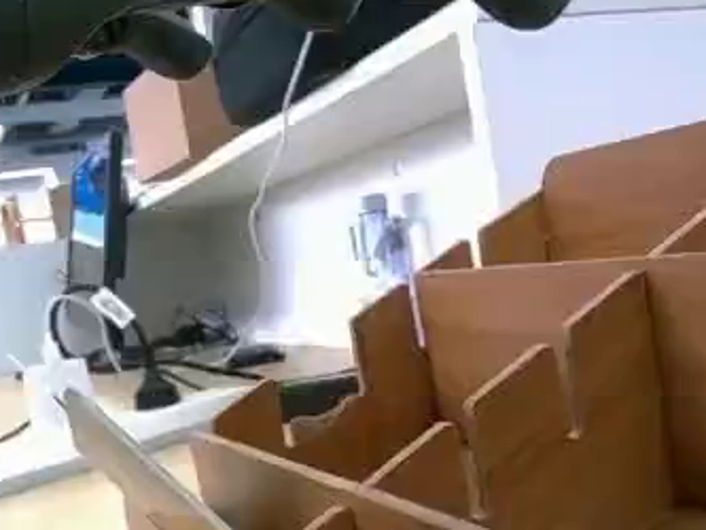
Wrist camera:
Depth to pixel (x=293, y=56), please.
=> roughly 654 mm
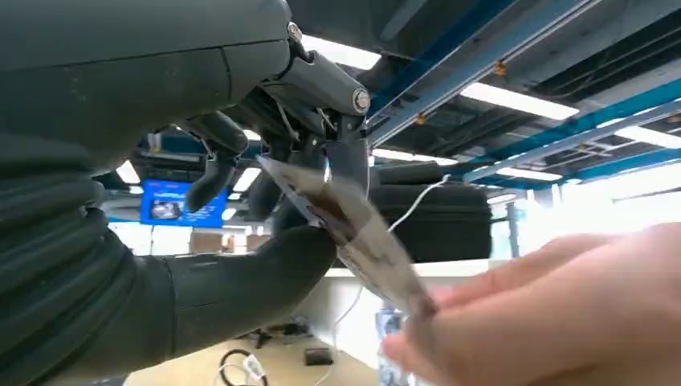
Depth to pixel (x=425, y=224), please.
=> roughly 458 mm
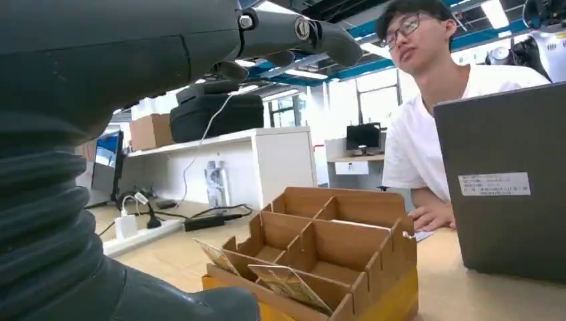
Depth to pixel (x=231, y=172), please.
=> roughly 1013 mm
